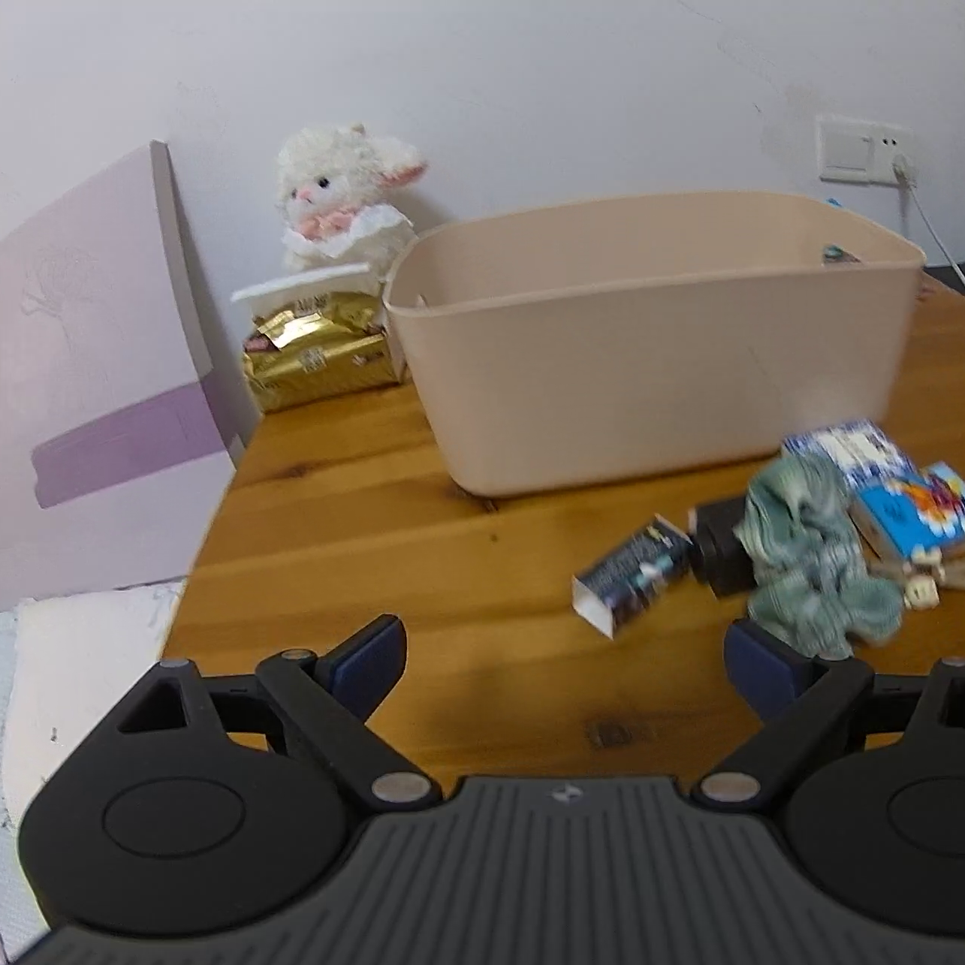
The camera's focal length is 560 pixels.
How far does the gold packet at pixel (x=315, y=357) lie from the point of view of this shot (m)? Roughly 0.417 m.
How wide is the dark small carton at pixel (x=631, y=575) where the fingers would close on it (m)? Roughly 0.028 m.
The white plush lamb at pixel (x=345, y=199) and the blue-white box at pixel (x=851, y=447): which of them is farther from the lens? The white plush lamb.
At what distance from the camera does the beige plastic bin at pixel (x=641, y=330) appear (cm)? Roughly 23.7 cm.
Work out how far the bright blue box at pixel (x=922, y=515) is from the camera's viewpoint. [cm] Roughly 23.2 cm.
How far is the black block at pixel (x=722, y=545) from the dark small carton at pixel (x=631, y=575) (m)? Roughly 0.040 m.
